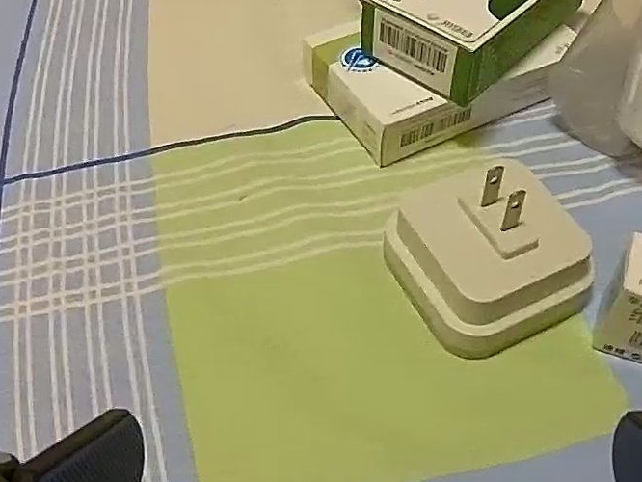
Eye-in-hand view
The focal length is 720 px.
Q1. Which side of centre would the white plug adapter located at 484,251 appear on in a copy of this photo wrongly mirrored left-to-right twice, right or left?
A1. right

Q2. Sliding the camera sideways to centre the white plug adapter located at 484,251, which way should it move, left or right?
A2. right

